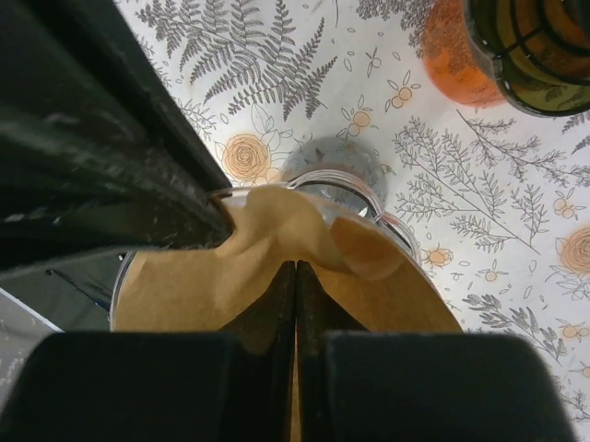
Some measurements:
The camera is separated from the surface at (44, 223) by 6.5 centimeters.
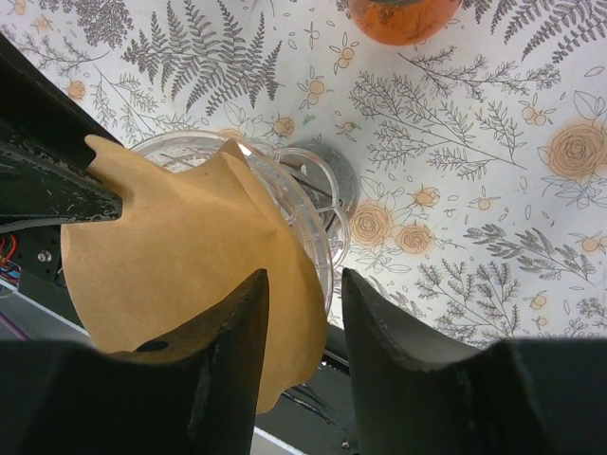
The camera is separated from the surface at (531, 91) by 28.3 centimeters.
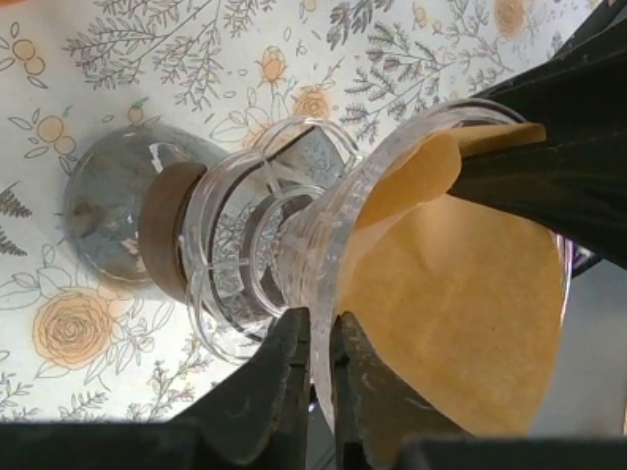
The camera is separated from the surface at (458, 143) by 15.8 centimeters.
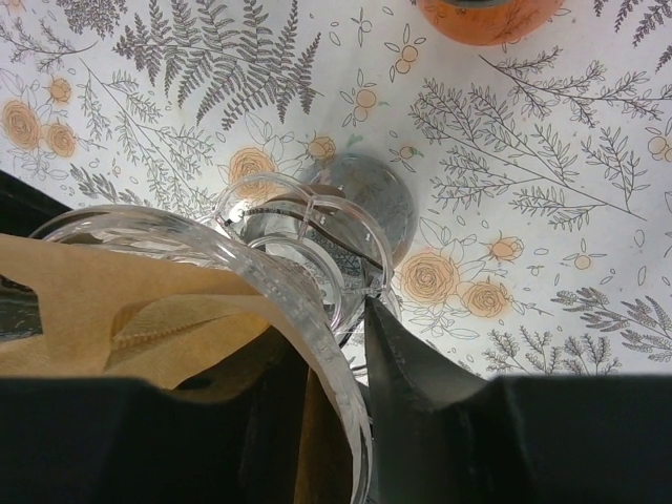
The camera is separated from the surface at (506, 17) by 22.6 centimeters.
